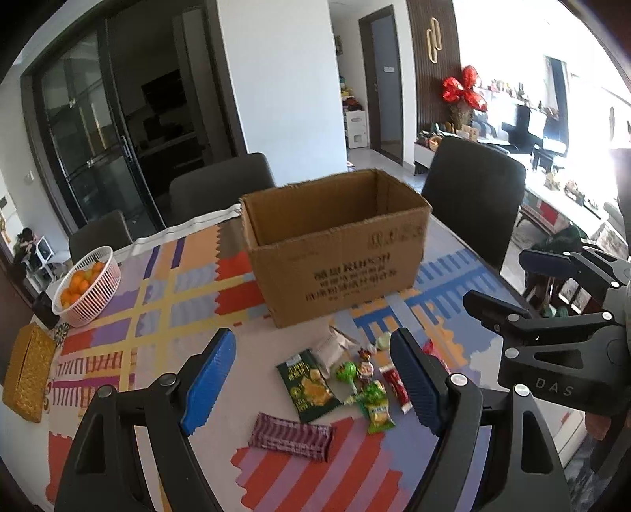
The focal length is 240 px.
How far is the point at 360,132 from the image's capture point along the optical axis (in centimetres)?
323.4

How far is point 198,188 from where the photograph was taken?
0.736 m

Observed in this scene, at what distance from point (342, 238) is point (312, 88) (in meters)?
1.306

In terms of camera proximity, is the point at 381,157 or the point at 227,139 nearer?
the point at 227,139

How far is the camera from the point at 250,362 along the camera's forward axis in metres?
0.316

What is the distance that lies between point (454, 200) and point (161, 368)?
952 millimetres

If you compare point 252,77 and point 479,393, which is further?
point 252,77

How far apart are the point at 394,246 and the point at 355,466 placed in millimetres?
273

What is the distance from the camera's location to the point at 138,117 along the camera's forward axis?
7.669 feet

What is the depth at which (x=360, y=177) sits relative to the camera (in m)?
0.379

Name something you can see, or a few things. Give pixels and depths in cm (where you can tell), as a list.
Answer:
- green chip packet (309, 386): 26.7 cm
- woven yellow box (25, 372)
- purple striped bar (290, 431): 23.4 cm
- white wrapper (329, 347): 29.3 cm
- open cardboard box (335, 252): 27.9 cm

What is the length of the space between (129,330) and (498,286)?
0.717m

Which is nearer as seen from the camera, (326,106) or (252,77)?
(252,77)

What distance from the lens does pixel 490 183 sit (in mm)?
598

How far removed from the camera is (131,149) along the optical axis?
108.5cm

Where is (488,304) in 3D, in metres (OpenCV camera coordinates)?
(0.105, 0.022, 0.116)

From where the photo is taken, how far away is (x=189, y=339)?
35.5 cm

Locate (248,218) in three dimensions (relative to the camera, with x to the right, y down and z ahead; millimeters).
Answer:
(-99, -77, 360)
